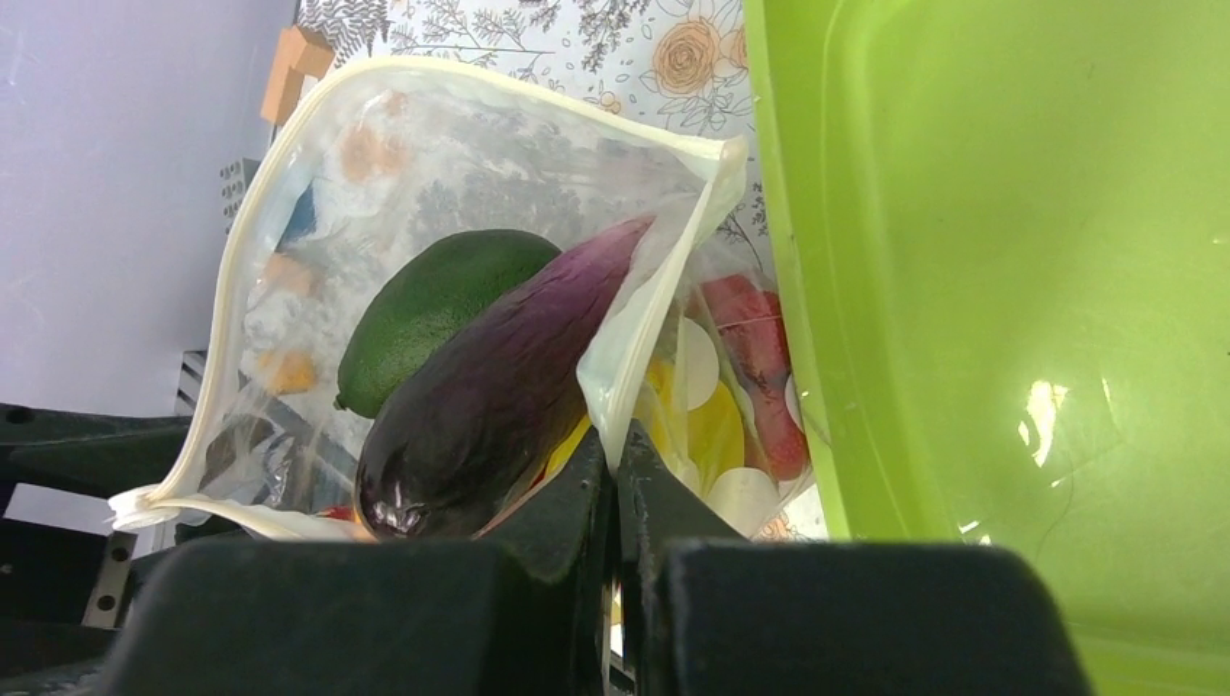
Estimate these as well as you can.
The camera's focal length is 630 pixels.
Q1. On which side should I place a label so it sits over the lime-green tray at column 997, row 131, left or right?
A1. right

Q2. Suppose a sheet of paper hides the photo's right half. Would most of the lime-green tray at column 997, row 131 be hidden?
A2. yes

